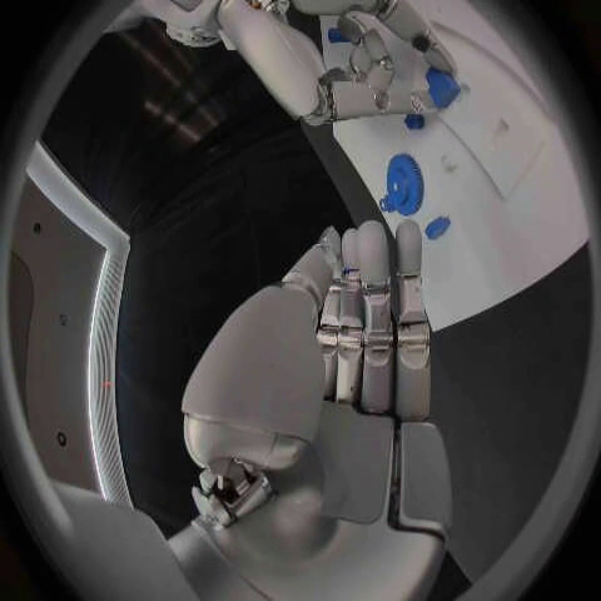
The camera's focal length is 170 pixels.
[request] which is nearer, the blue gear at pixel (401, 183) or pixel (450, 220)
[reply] pixel (450, 220)
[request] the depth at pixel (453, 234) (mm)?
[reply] approx. 127 mm
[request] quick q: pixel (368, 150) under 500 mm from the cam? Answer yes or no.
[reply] yes
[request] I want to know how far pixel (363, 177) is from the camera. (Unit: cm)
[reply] approx. 26.9 cm
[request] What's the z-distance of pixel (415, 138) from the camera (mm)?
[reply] approx. 124 mm
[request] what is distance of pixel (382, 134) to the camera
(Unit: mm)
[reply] approx. 170 mm
